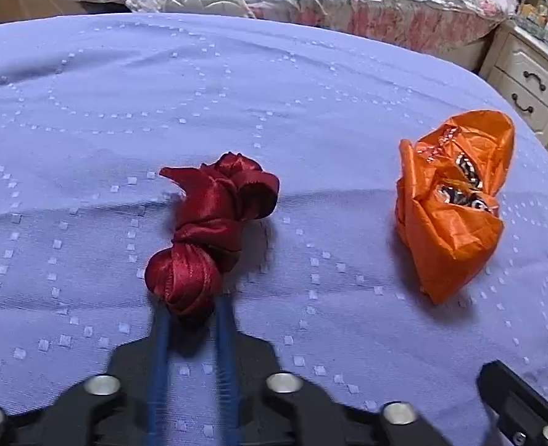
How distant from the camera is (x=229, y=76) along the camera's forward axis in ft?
0.756

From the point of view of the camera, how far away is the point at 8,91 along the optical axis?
0.182 metres

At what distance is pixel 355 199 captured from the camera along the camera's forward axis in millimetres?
181

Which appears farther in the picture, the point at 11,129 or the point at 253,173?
the point at 11,129

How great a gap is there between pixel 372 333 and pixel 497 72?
5.957 ft

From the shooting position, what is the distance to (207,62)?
9.36 inches

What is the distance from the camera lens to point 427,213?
14.5 centimetres

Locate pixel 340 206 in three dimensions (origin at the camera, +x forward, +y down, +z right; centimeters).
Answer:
(17.5, -0.7, 3.1)

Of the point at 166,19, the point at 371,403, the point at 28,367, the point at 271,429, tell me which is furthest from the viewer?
the point at 166,19

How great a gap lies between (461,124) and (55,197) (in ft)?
0.641

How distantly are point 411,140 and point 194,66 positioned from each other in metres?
0.149

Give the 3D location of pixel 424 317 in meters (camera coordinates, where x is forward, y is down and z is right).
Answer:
(0.147, 0.039, 0.065)

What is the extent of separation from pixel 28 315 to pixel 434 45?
116.6 centimetres

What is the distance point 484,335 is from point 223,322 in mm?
122

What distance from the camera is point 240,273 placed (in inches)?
5.55

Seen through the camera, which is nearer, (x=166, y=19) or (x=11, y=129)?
(x=11, y=129)

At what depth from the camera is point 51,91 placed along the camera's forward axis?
0.189m

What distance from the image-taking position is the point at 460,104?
28.8 cm

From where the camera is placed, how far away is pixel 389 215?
0.179 meters

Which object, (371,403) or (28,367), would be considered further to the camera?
(371,403)

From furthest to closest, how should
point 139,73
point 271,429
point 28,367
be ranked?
point 139,73, point 28,367, point 271,429

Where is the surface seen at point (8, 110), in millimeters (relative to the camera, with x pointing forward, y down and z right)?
(170, -66, -149)

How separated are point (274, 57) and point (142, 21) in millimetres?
114
